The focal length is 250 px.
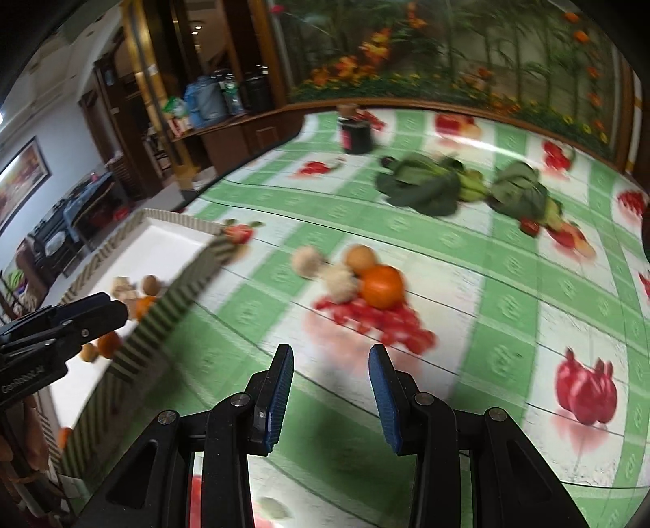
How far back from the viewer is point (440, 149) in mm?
356

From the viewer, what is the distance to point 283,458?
0.125 metres

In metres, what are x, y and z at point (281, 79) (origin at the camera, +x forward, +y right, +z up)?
(0.983, -0.247, 1.134)

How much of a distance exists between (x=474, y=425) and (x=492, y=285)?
0.493ft

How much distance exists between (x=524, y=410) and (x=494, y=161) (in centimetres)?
38.7

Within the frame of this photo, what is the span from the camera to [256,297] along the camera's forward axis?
0.694ft

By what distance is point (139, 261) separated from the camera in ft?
0.908

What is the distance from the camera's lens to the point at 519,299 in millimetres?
164

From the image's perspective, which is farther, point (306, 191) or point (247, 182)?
point (247, 182)

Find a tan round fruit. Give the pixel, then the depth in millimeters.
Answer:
(360, 257), 189 millimeters

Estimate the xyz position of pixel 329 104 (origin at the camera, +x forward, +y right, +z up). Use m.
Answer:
(0.979, 0.013, 0.897)

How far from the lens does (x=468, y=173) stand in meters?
0.247

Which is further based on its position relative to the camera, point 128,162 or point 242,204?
point 128,162

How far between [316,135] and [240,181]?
8.98 inches

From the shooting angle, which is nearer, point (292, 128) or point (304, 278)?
point (304, 278)

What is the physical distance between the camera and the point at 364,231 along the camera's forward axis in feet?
0.800

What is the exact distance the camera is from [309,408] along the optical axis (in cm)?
14.5

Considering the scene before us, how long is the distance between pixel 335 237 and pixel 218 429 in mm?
210
